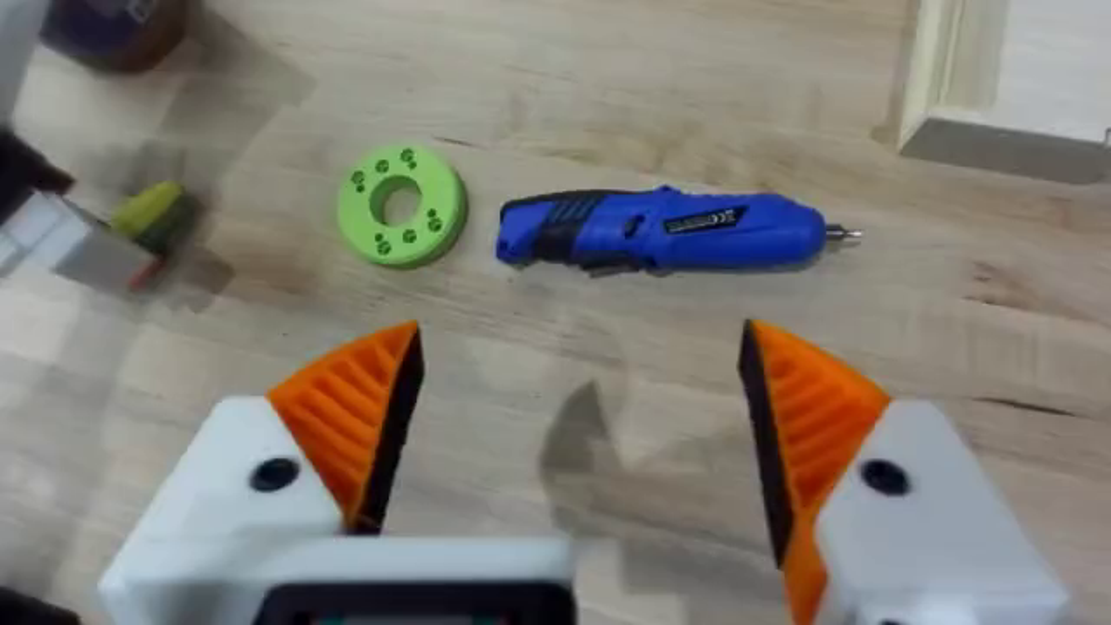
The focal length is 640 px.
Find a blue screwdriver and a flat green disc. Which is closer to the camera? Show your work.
Blue screwdriver: at (660, 230), depth ≈ 38.7 cm
Flat green disc: at (403, 207), depth ≈ 45.7 cm
Compare the depths: 38.7 < 45.7
Closer to the camera: blue screwdriver
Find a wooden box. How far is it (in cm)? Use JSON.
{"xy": [1016, 72], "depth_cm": 37.0}
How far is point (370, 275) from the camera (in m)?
0.452
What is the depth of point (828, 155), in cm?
42.6
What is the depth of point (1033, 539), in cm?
36.3
